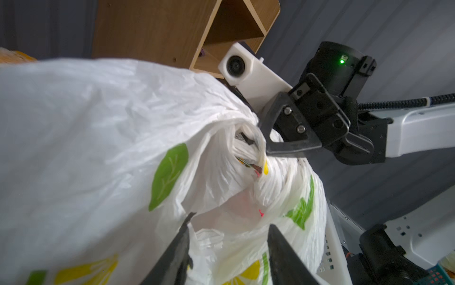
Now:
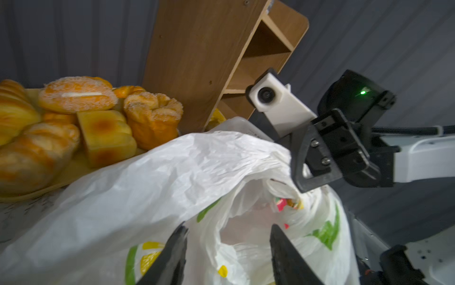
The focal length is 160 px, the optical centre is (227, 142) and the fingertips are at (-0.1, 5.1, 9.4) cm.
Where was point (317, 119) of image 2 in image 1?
[293, 89]
